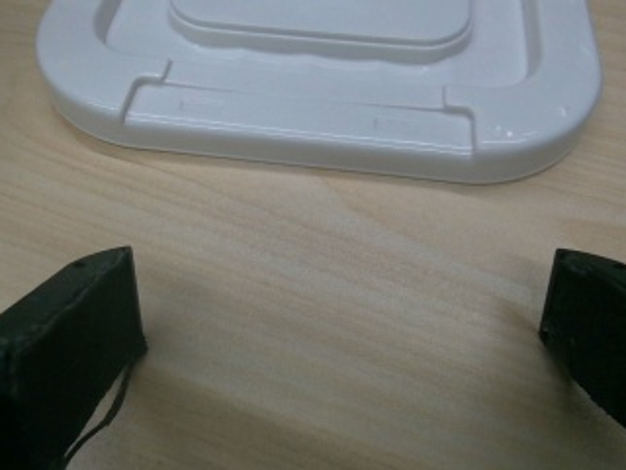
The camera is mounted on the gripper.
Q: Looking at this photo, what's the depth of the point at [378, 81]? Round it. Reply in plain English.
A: Along the camera's viewing axis, the point at [378, 81] is 13 centimeters out.
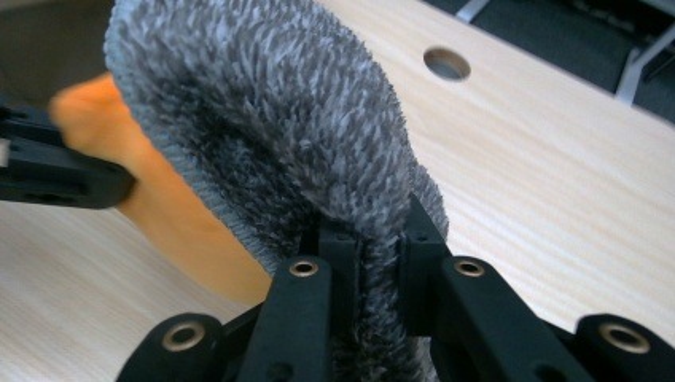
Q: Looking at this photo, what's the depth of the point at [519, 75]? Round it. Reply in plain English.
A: Along the camera's viewing axis, the point at [519, 75] is 36 centimeters out.
